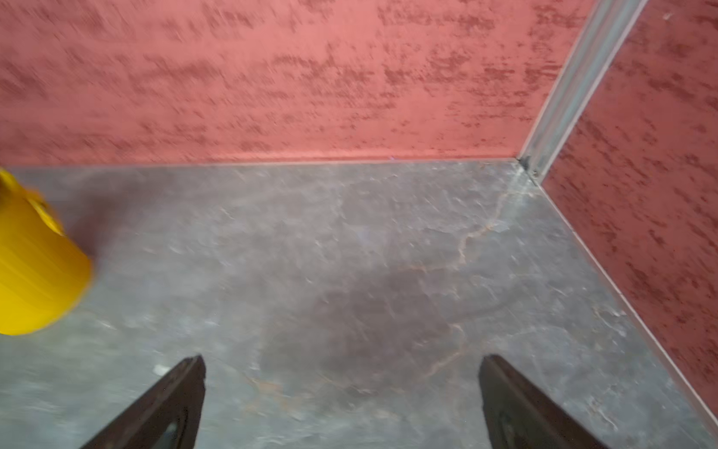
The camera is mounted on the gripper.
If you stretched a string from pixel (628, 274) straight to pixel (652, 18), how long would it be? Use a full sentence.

Pixel (628, 274) and pixel (652, 18) are 27.3 centimetres apart.

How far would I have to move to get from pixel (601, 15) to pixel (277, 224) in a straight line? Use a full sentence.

The Euclidean distance from pixel (601, 15) to pixel (277, 224) measures 46.8 centimetres.

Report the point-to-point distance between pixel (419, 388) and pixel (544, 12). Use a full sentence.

The estimated distance from pixel (544, 12) to pixel (419, 388) is 43.2 centimetres.

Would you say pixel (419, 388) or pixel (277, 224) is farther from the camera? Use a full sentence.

Ranking pixel (419, 388) and pixel (277, 224) by depth, the farther comes out as pixel (277, 224).

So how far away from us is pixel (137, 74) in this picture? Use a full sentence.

The distance from the camera to pixel (137, 74) is 36.0 centimetres.

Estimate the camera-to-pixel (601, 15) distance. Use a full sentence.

The distance between the lens and pixel (601, 15) is 36.7 centimetres.

